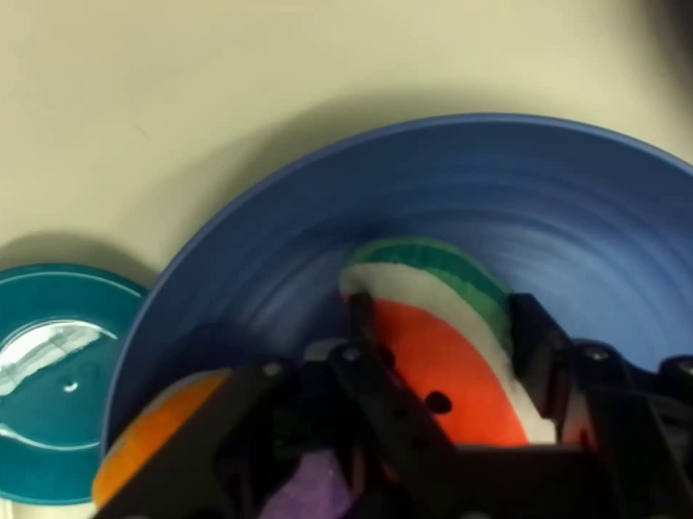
camera-to-watermelon plushie at (456,382) distance - 15.4 centimetres
camera-to-spot at pixel (632,88) distance - 18.7 centimetres
depth separation the spot at pixel (510,322) to the spot at pixel (234,295) - 2.6 centimetres
the spot at pixel (159,435) distance to camera - 15.5 centimetres
